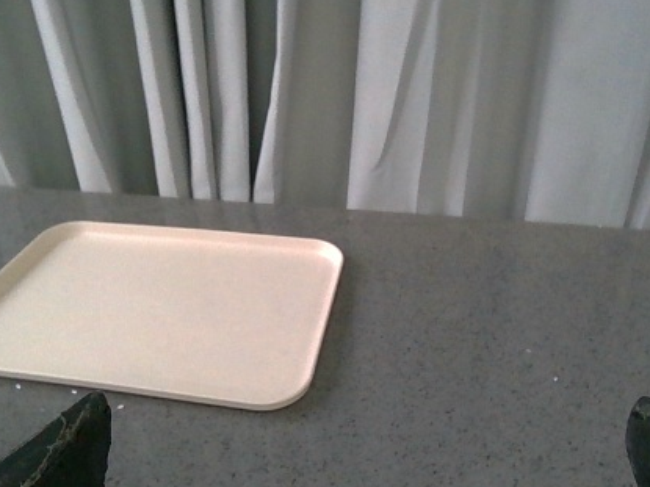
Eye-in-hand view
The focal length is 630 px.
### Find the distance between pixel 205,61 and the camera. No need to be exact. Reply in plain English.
It's about 64 centimeters away.

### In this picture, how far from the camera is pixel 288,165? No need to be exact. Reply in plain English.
70 centimeters, roughly.

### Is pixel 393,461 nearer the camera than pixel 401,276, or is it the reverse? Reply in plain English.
I'd say pixel 393,461.

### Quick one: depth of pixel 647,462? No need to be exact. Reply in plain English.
9 centimeters or so.

